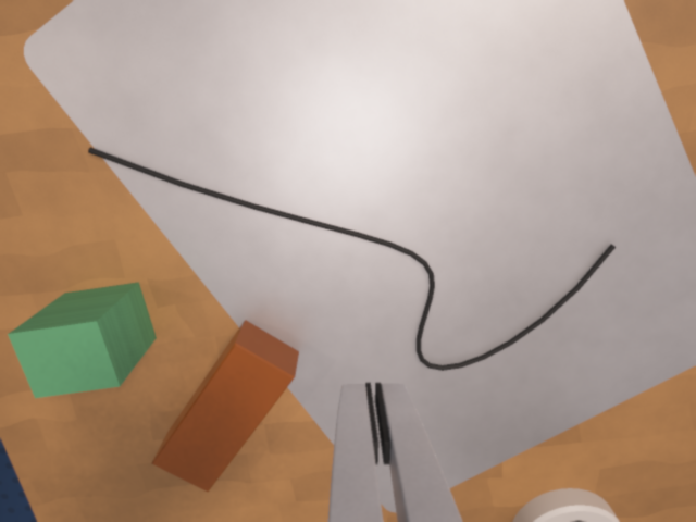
line length the block at pixel column 227, row 406 to the point at column 109, row 210: 15.4 cm
the point at column 624, row 233 depth: 33.2 cm
distance from camera to the block at pixel column 227, row 406: 33.2 cm
the point at column 653, row 221 vs the point at column 407, row 12 closest: the point at column 407, row 12
